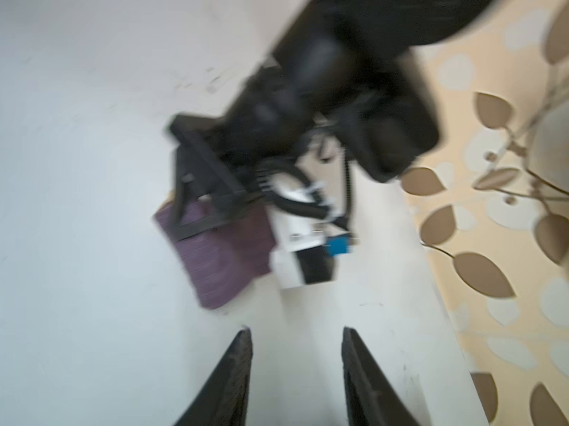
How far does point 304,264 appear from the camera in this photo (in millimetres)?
180

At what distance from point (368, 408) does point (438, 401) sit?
1.594 ft

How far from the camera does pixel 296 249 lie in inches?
6.99

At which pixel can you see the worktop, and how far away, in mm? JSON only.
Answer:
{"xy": [40, 185], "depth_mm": 200}

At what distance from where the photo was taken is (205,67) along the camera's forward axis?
0.330m

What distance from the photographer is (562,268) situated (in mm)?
395

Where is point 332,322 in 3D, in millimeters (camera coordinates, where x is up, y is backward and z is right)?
(-138, -323, 66)

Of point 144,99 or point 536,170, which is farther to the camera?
point 536,170

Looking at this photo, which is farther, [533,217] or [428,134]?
[533,217]

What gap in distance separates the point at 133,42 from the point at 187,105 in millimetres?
85

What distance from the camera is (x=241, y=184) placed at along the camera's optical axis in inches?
6.11

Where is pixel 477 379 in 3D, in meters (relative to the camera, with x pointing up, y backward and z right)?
(-0.341, -0.507, 0.422)

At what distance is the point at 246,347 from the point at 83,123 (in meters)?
0.256

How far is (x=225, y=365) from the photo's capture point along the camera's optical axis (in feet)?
0.242

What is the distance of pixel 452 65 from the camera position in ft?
1.608

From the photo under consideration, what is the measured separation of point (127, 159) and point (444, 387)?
0.590m

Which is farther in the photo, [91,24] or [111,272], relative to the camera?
[91,24]

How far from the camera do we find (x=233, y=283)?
22.7 centimetres
